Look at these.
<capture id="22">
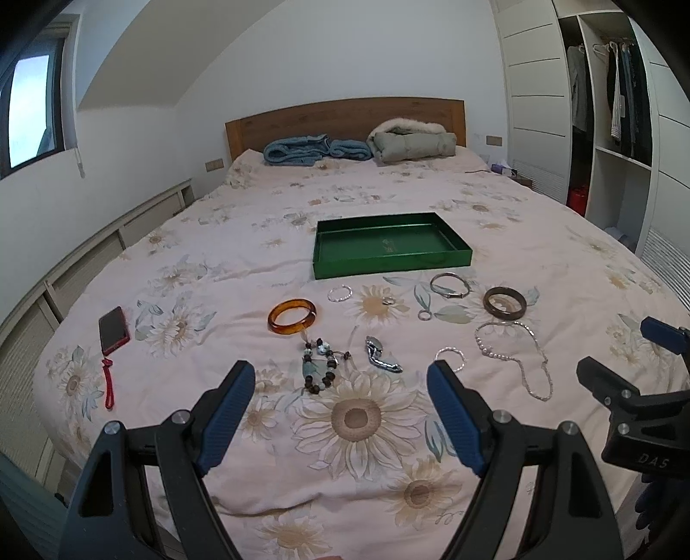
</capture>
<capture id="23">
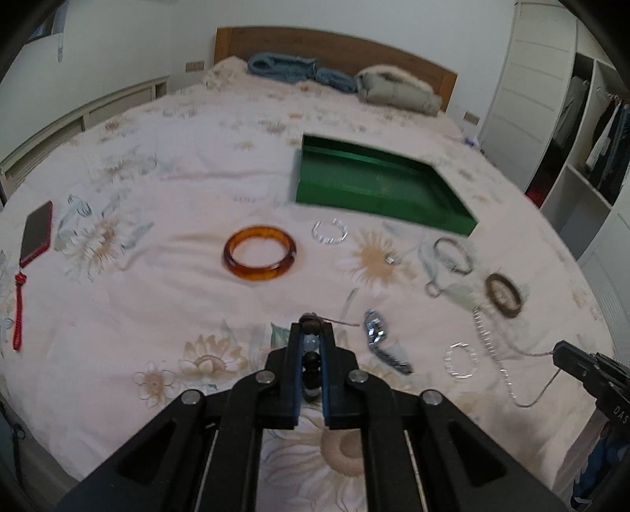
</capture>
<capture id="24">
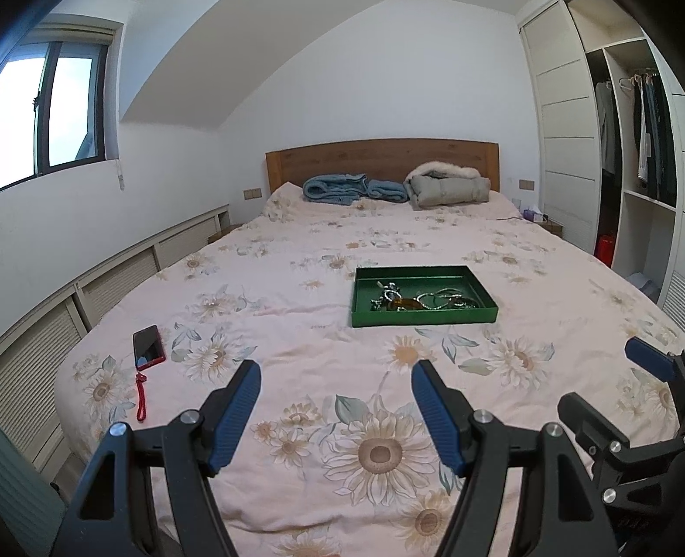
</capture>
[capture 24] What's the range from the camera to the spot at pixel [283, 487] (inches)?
~9.3 in.
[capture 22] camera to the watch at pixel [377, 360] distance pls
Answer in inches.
~12.4 in.
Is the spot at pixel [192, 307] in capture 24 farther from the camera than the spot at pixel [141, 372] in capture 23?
Yes.
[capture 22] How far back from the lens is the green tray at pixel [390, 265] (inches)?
~18.3 in.
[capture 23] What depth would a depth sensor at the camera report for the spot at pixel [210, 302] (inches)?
~8.0 in.
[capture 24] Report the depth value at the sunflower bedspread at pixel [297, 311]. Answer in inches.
~23.3 in.
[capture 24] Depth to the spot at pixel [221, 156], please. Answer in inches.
~80.6 in.
